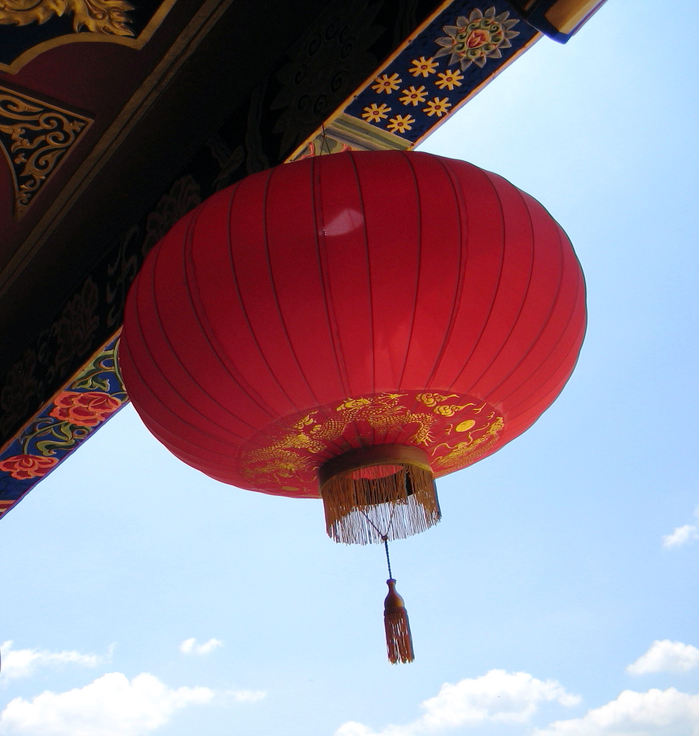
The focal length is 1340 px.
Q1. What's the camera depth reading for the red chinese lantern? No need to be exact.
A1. roughly 9 ft

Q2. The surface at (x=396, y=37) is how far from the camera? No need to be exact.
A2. roughly 12 ft

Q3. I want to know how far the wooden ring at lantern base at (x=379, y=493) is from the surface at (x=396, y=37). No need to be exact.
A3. roughly 4 ft

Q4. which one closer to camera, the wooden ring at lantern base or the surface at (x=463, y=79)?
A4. the wooden ring at lantern base

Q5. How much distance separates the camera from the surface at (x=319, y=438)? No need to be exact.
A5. roughly 10 ft

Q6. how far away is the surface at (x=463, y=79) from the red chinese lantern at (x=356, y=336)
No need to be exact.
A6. roughly 4 ft

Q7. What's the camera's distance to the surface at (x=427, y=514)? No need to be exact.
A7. roughly 10 ft

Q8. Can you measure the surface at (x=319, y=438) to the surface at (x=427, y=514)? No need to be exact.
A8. roughly 1 ft

